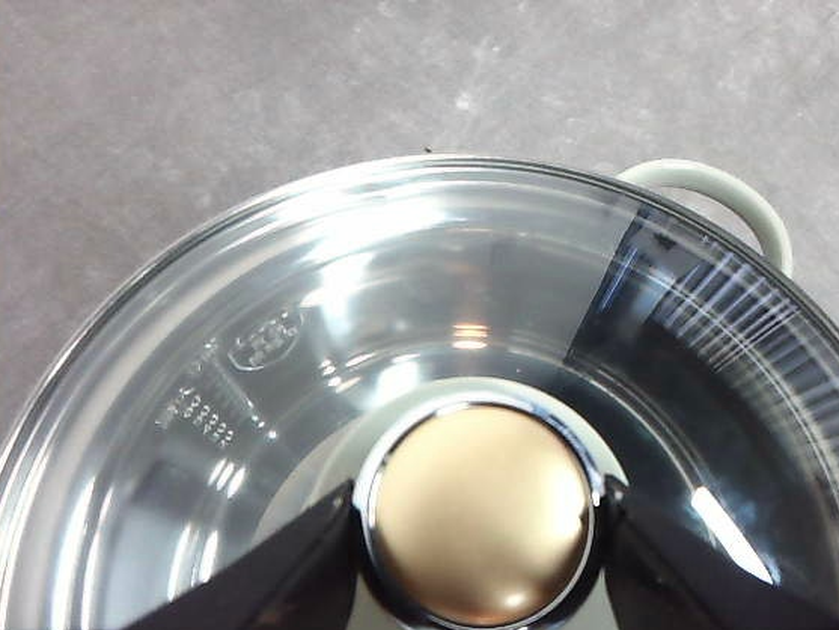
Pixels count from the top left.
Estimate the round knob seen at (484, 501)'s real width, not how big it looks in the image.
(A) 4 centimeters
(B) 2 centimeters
A

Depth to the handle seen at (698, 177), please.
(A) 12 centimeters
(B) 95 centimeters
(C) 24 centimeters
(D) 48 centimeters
C

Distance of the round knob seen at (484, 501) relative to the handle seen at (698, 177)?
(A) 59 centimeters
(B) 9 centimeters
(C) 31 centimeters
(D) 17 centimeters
D

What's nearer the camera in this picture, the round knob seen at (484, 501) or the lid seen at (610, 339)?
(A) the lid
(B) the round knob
B

